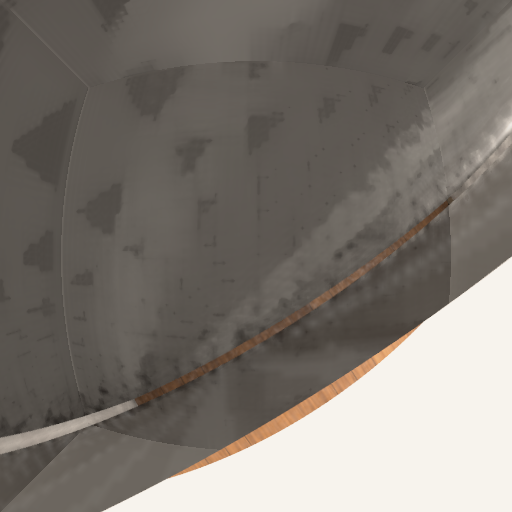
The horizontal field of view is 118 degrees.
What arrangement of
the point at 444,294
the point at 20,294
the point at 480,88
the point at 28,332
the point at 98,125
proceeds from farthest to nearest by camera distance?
1. the point at 480,88
2. the point at 28,332
3. the point at 20,294
4. the point at 98,125
5. the point at 444,294

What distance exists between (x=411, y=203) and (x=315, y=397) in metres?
1.55

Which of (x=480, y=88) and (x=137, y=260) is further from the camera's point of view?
(x=480, y=88)

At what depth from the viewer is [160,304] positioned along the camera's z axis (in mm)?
158

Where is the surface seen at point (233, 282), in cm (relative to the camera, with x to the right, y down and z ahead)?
(-1.9, 2.2, 20.8)

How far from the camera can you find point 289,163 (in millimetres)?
100

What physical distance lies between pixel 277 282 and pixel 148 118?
11.23 inches

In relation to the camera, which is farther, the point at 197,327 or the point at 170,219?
the point at 197,327

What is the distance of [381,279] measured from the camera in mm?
84

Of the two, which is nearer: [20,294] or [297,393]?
[297,393]

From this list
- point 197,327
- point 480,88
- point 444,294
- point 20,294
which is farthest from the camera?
point 197,327

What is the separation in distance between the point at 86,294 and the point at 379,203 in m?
0.29

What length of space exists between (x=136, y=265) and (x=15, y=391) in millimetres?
226

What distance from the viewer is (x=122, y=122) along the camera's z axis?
0.05 meters

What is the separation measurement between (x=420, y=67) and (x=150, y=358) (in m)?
0.41

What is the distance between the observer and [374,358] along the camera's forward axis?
63.08 inches

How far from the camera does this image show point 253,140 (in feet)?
0.25

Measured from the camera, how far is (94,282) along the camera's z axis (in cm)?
9.2

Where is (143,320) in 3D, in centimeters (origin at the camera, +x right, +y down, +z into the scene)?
(-8.3, 4.8, 16.6)

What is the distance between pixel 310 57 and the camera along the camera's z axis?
0.05 metres

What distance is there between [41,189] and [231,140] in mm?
57

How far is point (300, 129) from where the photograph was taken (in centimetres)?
8.3

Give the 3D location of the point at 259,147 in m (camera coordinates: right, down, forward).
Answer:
(0.001, -0.038, 0.081)
